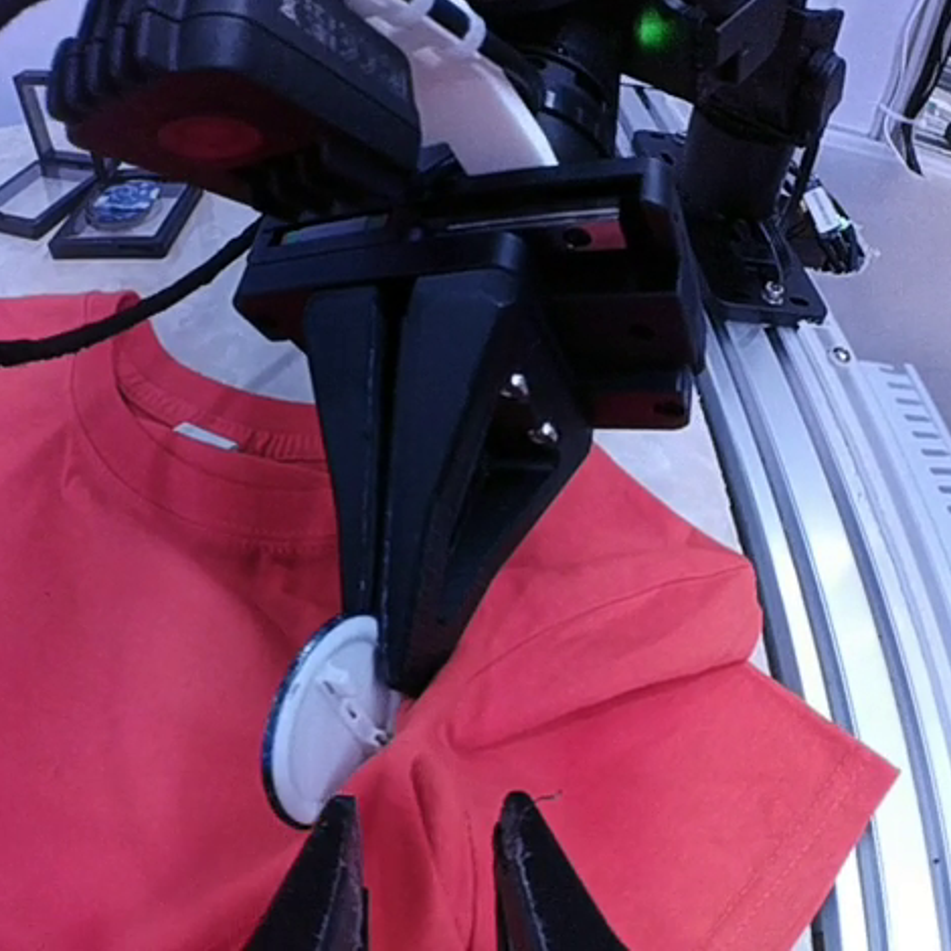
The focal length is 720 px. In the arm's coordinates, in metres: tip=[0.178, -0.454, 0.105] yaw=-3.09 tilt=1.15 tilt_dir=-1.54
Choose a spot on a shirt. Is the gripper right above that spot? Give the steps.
Shirt: at (13, 587)
Where the gripper would land: (417, 889)
Offset right in the image: about -0.137 m
Offset up in the image: about 0.088 m
Image right, in the arm's axes = (cos(yaw), sin(yaw)) = (cos(-3.09), sin(-3.09)) = (-0.999, -0.052)
Image up, in the arm's axes = (-sin(yaw), cos(yaw)) = (0.052, -0.999)
Move = offset right * image right + offset up * image up = -0.137 * (-0.999, -0.052) + 0.088 * (0.052, -0.999) = (0.141, -0.081) m
Goal = tip + move = (0.178, -0.454) + (0.141, -0.081) = (0.319, -0.535) m
Distance to move = sqrt(0.141^2 + (-0.081)^2) = 0.163 m
Lined up (within 0.02 m)? 0.163 >= 0.02, so no
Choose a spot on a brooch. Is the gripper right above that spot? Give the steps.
Brooch: at (312, 727)
Where the gripper would land: (417, 889)
Offset right in the image: about -0.018 m
Offset up in the image: about 0.019 m
Image right, in the arm's axes = (cos(yaw), sin(yaw)) = (cos(-3.09), sin(-3.09)) = (-0.999, -0.052)
Image up, in the arm's axes = (-sin(yaw), cos(yaw)) = (0.052, -0.999)
Move = offset right * image right + offset up * image up = -0.018 * (-0.999, -0.052) + 0.019 * (0.052, -0.999) = (0.019, -0.018) m
Goal = tip + move = (0.178, -0.454) + (0.019, -0.018) = (0.197, -0.472) m
Distance to move = sqrt(0.019^2 + (-0.018)^2) = 0.026 m
Lined up (within 0.02 m)? 0.026 >= 0.02, so no
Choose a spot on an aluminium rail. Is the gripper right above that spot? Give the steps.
Aluminium rail: at (905, 587)
Where the gripper would land: (417, 889)
Offset right in the image: about 0.191 m
Offset up in the image: about 0.087 m
Image right, in the arm's axes = (cos(yaw), sin(yaw)) = (cos(-3.09), sin(-3.09)) = (-0.999, -0.052)
Image up, in the arm's axes = (-sin(yaw), cos(yaw)) = (0.052, -0.999)
Move = offset right * image right + offset up * image up = 0.191 * (-0.999, -0.052) + 0.087 * (0.052, -0.999) = (-0.186, -0.097) m
Goal = tip + move = (0.178, -0.454) + (-0.186, -0.097) = (-0.008, -0.551) m
Distance to move = sqrt((-0.186)^2 + (-0.097)^2) = 0.210 m
Lined up (within 0.02 m)? 0.210 >= 0.02, so no
